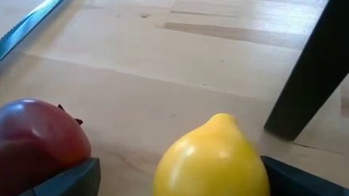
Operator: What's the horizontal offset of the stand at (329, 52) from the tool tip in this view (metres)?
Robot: 0.042 metres right
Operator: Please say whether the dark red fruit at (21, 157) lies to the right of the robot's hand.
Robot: nope
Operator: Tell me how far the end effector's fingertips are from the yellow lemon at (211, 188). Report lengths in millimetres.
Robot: approx. 29 millimetres
